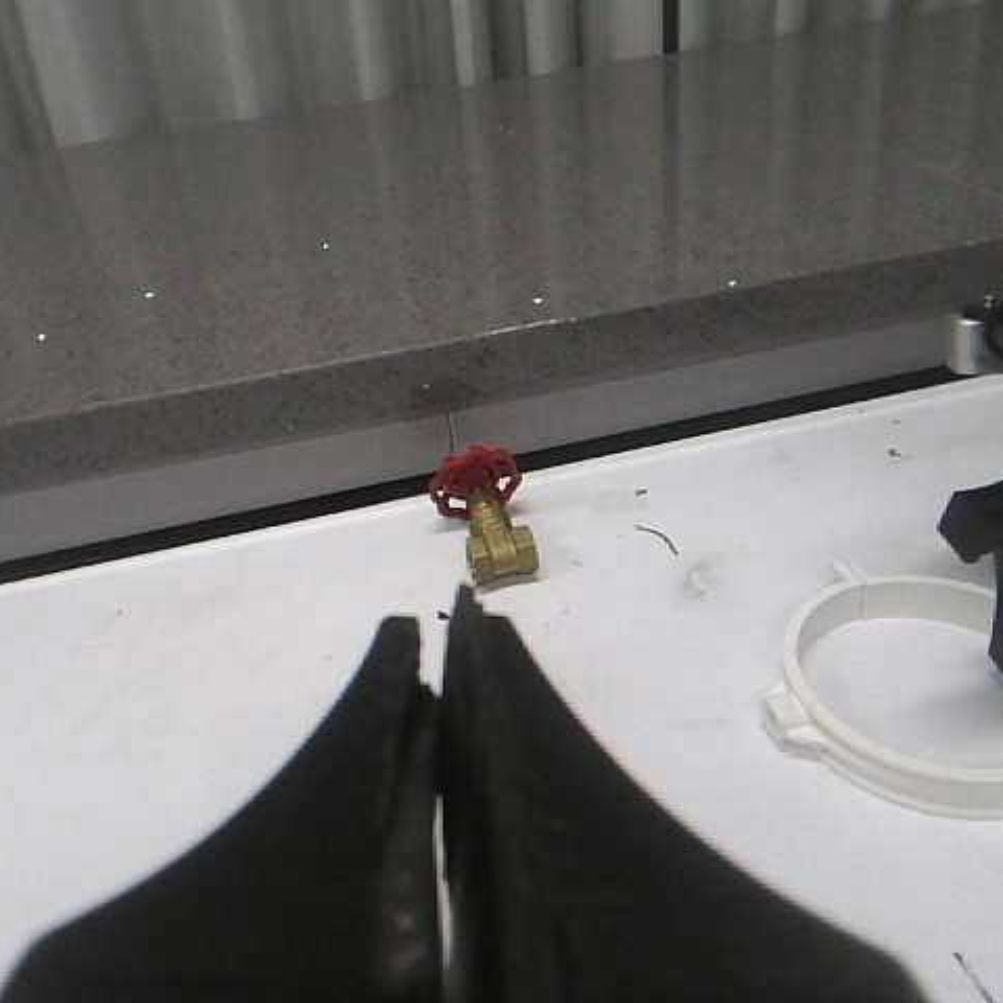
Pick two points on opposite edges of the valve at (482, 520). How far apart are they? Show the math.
Actual span ≈ 7.3 cm
Edge pixels: (468, 449), (495, 578)
Apparent span = sqrt((495 - 468)^2 + (578 - 449)^2) = 132 px
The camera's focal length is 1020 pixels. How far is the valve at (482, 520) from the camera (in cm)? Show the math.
Depth = focal length * actual span / apparent span = 1020 * 7.3 / 132 = 56.4 cm
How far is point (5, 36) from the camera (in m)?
1.043
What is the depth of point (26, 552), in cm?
58.4
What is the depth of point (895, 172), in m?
0.713
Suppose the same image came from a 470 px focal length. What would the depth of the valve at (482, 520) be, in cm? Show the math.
Depth = focal length * actual span / apparent span = 470 * 7.3 / 132 = 26.0 cm
